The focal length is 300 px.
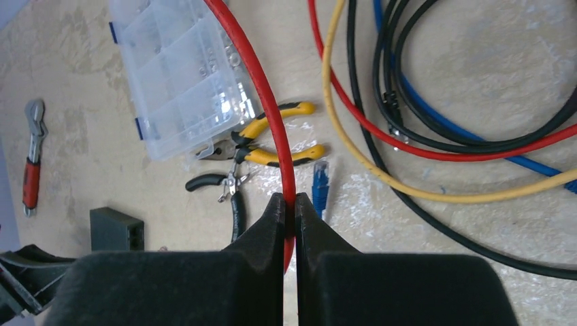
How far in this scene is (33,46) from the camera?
54.0cm

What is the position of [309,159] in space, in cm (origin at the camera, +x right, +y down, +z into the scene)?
(1.3, -0.6, 25.8)

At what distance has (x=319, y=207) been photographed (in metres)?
0.256

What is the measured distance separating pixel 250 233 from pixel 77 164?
1.776 ft

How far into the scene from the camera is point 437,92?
0.214 metres

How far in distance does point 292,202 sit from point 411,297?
0.095 meters

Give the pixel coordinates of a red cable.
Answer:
(262, 88)

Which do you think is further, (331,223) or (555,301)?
(331,223)

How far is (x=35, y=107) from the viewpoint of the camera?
0.537m

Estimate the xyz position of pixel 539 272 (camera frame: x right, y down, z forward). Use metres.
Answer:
(0.160, 0.068, 0.190)

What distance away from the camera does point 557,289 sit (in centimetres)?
19.0

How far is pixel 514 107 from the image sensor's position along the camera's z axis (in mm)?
192

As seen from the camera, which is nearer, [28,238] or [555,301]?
[555,301]

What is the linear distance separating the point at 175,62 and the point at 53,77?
15.00 inches

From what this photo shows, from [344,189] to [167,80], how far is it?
0.685ft

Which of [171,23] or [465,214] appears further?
[171,23]

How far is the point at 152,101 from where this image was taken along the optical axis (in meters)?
0.314

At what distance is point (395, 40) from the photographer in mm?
223
